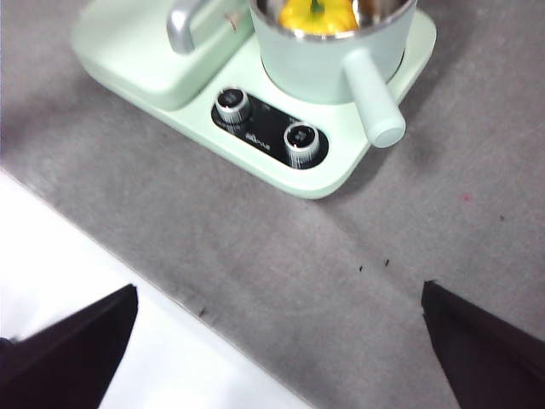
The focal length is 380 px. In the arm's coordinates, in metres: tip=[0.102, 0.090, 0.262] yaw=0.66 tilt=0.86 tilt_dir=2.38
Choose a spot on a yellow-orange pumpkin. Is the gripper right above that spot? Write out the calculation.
Yellow-orange pumpkin: pixel (317, 15)
Spot straight below the gripper: (324, 364)
Offset right in the image ≈ 0.013 m
Offset up in the image ≈ 0.302 m
Image right, in the arm's axes = (cos(yaw), sin(yaw)) = (cos(0.66), sin(0.66)) = (0.790, 0.613)
Image up, in the arm's axes = (-sin(yaw), cos(yaw)) = (-0.613, 0.790)
Move = offset right * image right + offset up * image up = 0.013 * (0.790, 0.613) + 0.302 * (-0.613, 0.790) = (-0.175, 0.247) m
New position = tip + move = (0.102, 0.090) + (-0.175, 0.247) = (-0.073, 0.337) m
Length of the move = sqrt((-0.175)^2 + 0.247^2) = 0.303 m
Lined up (within 0.02 m)? 0.303 >= 0.02, so no
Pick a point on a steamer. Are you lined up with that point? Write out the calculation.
Steamer: pixel (328, 60)
Spot straight below the gripper: (324, 364)
Offset right in the image ≈ 0.020 m
Offset up in the image ≈ 0.235 m
Image right, in the arm's axes = (cos(yaw), sin(yaw)) = (cos(0.66), sin(0.66)) = (0.790, 0.613)
Image up, in the arm's axes = (-sin(yaw), cos(yaw)) = (-0.613, 0.790)
Move = offset right * image right + offset up * image up = 0.020 * (0.790, 0.613) + 0.235 * (-0.613, 0.790) = (-0.128, 0.198) m
New position = tip + move = (0.102, 0.090) + (-0.128, 0.198) = (-0.026, 0.288) m
Length of the move = sqrt((-0.128)^2 + 0.198^2) = 0.236 m
Lined up (within 0.02 m)? 0.236 >= 0.02, so no
